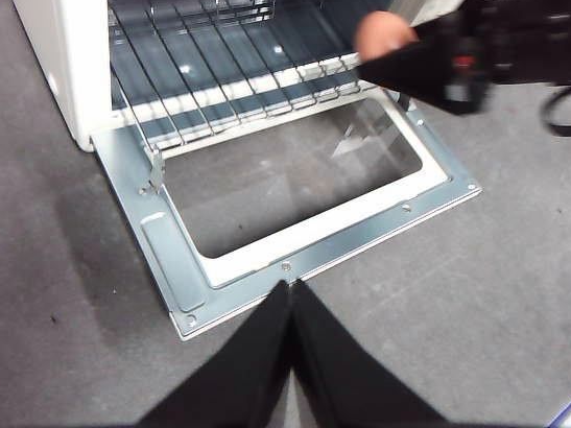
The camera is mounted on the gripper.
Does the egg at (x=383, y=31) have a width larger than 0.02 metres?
Yes
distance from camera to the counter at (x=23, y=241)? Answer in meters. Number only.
0.335
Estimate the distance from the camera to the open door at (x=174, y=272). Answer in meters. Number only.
0.320
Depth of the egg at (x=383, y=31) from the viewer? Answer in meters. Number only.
0.341
